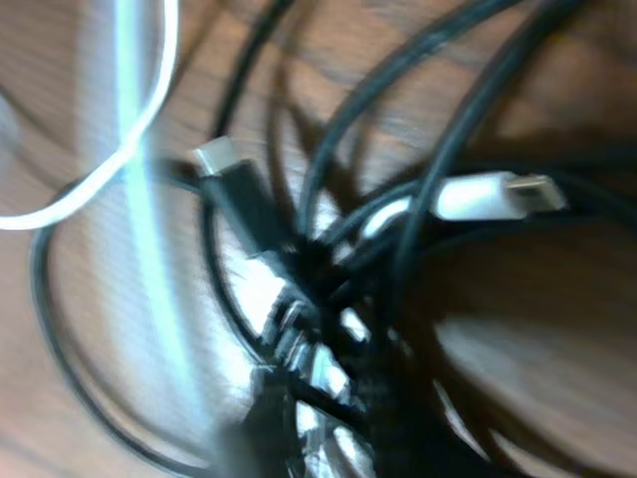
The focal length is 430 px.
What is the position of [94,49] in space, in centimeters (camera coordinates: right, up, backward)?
(-6.7, 5.7, -12.7)

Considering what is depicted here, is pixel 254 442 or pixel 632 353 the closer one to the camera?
pixel 254 442

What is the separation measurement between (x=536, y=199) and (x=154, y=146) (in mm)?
103

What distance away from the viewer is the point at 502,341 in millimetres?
103

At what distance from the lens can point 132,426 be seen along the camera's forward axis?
0.16m

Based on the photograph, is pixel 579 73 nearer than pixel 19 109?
Yes

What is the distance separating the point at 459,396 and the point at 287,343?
4.7 cm

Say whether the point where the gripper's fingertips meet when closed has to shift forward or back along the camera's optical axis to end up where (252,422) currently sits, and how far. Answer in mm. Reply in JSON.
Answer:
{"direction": "back", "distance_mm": 24}

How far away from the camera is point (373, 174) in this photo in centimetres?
10.4

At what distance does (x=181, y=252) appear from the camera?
0.438ft

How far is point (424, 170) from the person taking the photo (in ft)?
0.33

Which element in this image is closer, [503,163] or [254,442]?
[254,442]

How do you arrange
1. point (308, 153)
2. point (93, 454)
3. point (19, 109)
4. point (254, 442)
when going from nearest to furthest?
point (254, 442)
point (308, 153)
point (19, 109)
point (93, 454)

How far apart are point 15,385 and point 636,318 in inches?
9.05

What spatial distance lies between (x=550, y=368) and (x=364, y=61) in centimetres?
8.3

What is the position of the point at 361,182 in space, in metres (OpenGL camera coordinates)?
(0.011, 0.014, -0.106)

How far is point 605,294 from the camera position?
9.2 centimetres

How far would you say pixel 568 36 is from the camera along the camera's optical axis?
8.3 centimetres

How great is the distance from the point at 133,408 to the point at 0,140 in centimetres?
10.9

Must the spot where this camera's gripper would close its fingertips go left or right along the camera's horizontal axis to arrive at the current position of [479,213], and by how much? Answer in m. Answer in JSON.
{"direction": "right", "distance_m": 0.035}

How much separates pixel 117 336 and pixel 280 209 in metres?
0.09

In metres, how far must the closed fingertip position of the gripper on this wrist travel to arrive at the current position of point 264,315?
0.04

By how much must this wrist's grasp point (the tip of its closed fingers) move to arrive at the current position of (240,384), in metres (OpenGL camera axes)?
(-0.024, -0.012, -0.042)

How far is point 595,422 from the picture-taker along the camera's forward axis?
9.9 centimetres

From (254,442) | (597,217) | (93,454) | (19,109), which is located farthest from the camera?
(93,454)

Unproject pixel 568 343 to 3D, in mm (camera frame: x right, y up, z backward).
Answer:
(56, -23, -97)

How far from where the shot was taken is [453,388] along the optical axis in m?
0.11
